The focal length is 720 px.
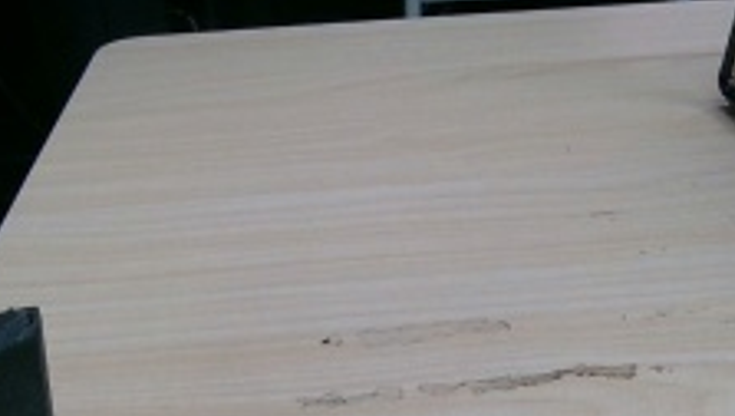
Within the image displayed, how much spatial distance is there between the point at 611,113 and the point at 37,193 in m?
0.275

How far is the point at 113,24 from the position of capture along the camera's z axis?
1.495m

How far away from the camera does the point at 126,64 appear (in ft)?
1.491

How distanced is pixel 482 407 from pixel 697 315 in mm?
82

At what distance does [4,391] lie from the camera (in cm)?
7.1

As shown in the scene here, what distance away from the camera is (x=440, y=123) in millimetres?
361

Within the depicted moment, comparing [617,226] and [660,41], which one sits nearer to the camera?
[617,226]

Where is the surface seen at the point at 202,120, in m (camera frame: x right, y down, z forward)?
(-0.087, -0.045, 0.379)

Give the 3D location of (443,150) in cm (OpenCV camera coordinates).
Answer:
(3.5, -2.6, 33.7)

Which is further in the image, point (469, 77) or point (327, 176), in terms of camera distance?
point (469, 77)

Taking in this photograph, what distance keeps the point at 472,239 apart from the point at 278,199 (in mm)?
85

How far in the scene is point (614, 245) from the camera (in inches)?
10.44

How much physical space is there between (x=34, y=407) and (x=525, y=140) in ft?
0.961

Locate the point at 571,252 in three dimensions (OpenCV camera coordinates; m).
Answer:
(0.074, 0.017, 0.262)

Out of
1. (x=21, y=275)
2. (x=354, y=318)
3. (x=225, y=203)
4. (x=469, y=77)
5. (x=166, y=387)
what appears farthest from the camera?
(x=469, y=77)

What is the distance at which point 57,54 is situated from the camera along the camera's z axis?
1488 millimetres

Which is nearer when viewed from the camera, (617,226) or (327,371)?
(327,371)

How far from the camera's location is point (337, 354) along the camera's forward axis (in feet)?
0.718

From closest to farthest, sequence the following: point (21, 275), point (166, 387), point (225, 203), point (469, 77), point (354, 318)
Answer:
1. point (166, 387)
2. point (354, 318)
3. point (21, 275)
4. point (225, 203)
5. point (469, 77)

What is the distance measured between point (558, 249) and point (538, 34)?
0.239 m

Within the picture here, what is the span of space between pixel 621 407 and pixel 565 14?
1.173 feet

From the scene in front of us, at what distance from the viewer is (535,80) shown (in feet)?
1.327

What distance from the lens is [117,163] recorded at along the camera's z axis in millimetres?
340
